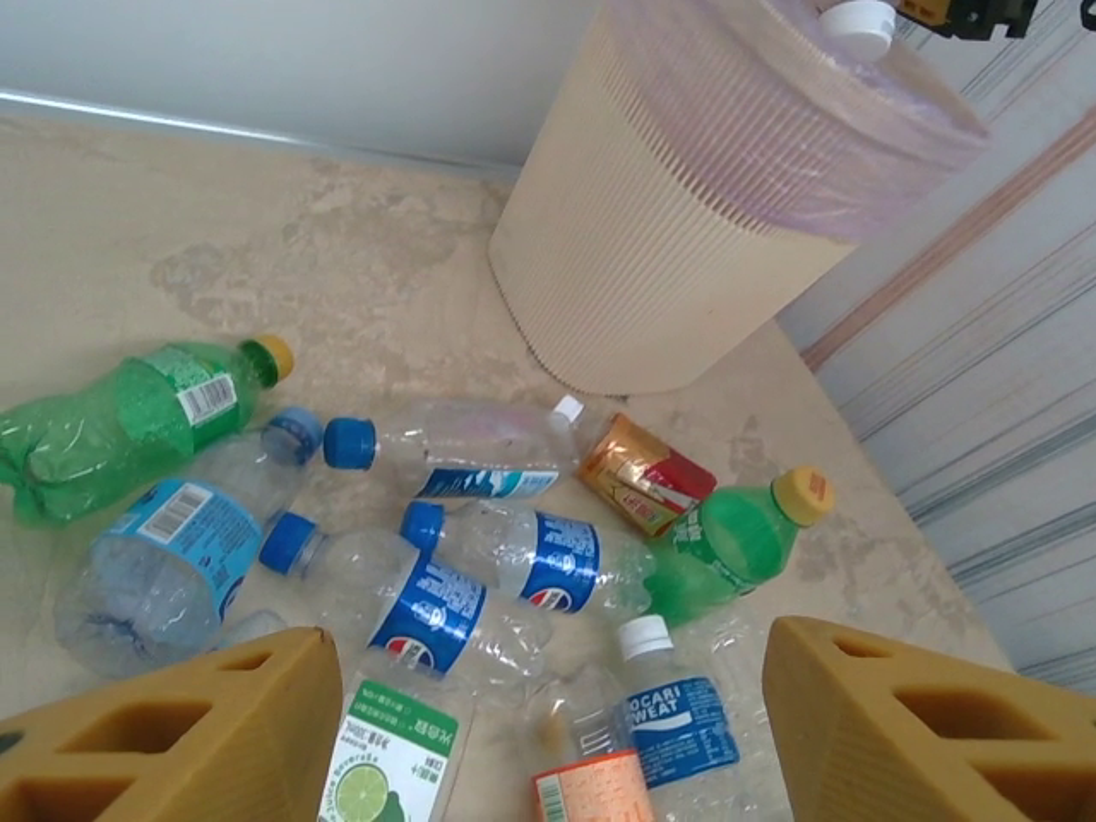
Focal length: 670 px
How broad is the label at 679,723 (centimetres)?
5.3cm
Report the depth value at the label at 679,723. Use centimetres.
35.8cm
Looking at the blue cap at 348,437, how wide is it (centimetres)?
2.9cm
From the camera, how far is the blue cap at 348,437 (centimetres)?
38.2cm
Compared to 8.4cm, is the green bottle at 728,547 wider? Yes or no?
No
